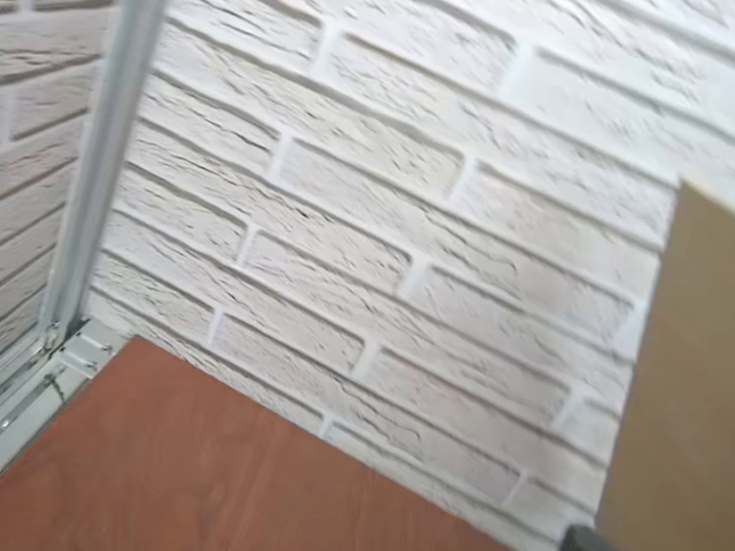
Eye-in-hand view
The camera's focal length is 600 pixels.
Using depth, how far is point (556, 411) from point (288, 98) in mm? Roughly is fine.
roughly 351 mm

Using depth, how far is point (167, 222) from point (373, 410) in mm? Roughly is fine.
roughly 263 mm

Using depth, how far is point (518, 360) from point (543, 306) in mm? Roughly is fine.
roughly 52 mm

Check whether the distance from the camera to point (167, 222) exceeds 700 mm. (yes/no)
no

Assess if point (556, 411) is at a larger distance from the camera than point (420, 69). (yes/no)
yes

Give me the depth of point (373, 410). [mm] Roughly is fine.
roughly 603 mm

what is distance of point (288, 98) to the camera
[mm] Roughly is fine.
roughly 506 mm

